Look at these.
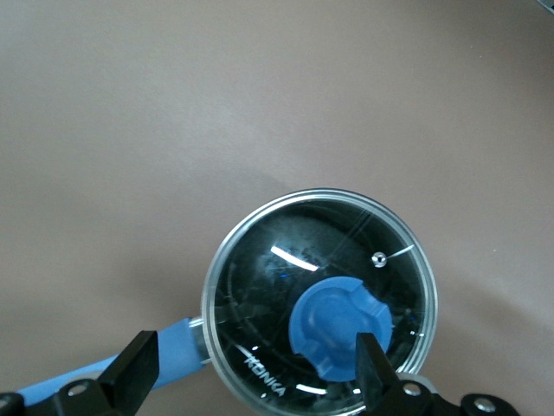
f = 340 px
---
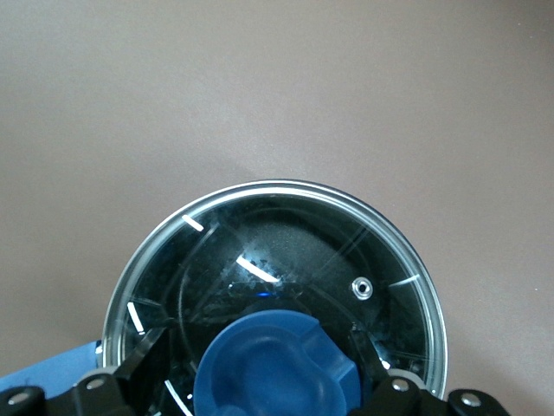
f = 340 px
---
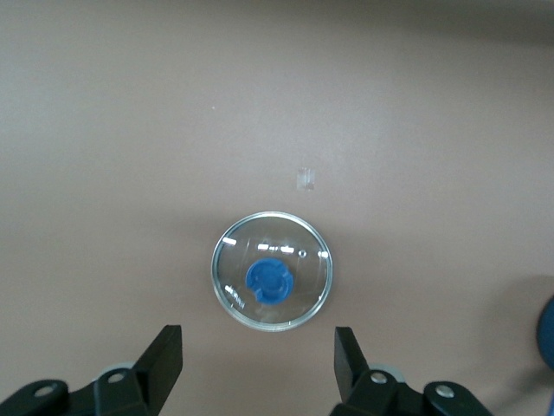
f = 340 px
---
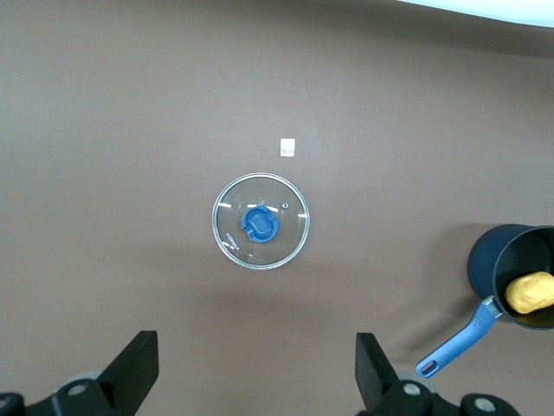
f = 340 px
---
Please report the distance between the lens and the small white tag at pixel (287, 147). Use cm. 58.9 cm
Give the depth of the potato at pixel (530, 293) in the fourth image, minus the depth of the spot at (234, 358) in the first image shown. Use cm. 30.7 cm
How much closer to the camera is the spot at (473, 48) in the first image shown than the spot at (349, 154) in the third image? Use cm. 11.9 cm
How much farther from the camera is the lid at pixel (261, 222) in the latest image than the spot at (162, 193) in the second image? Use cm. 29.4 cm
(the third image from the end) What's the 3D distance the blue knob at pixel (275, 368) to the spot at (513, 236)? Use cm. 22.9 cm
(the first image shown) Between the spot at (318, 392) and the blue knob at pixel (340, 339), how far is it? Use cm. 8.4 cm
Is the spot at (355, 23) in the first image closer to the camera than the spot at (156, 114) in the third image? yep
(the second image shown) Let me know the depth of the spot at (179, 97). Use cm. 25.9 cm
